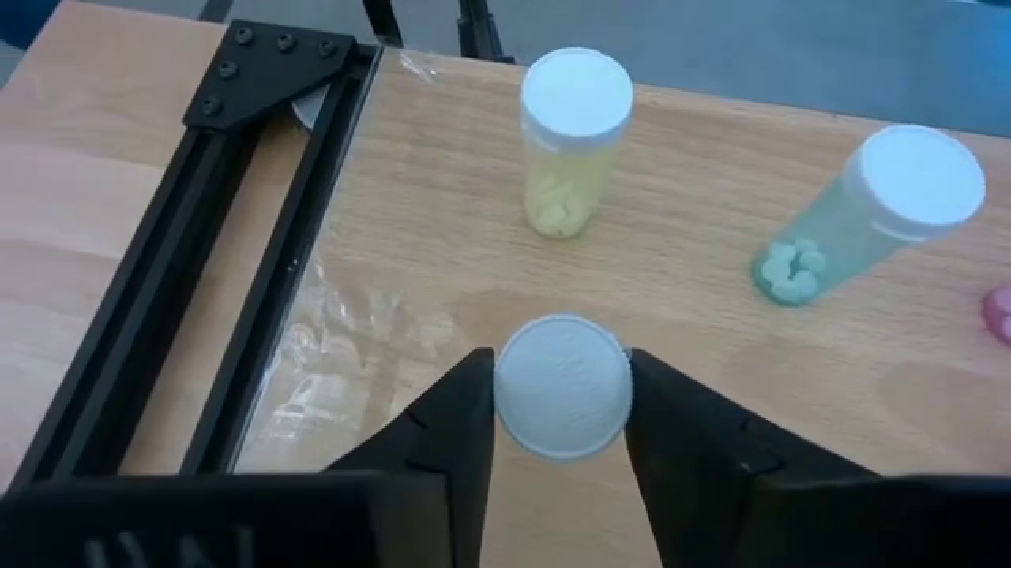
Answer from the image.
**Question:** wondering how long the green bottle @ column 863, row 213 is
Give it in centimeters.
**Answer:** 6

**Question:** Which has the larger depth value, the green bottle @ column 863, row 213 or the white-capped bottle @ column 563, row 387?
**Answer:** green bottle

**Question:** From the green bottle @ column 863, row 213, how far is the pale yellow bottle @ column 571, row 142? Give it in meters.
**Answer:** 0.07

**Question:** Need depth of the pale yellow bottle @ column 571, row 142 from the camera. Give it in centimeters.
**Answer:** 12

